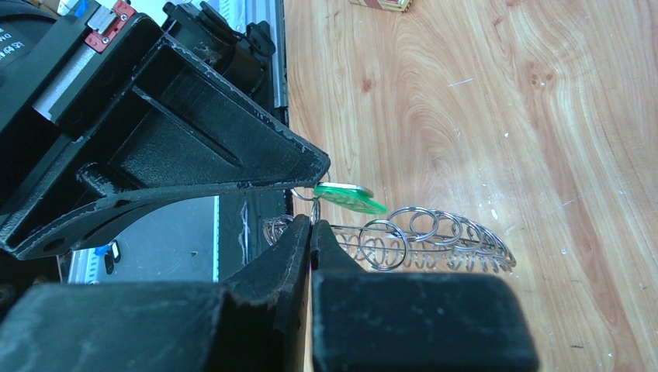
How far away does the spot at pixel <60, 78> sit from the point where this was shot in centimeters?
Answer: 11.3
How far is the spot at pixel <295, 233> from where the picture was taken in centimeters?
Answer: 12.2
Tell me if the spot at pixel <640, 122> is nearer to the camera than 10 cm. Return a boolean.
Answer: false
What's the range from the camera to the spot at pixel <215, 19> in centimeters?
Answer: 39.1
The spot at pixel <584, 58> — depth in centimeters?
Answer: 26.9
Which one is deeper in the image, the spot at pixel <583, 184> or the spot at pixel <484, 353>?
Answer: spot at pixel <583, 184>
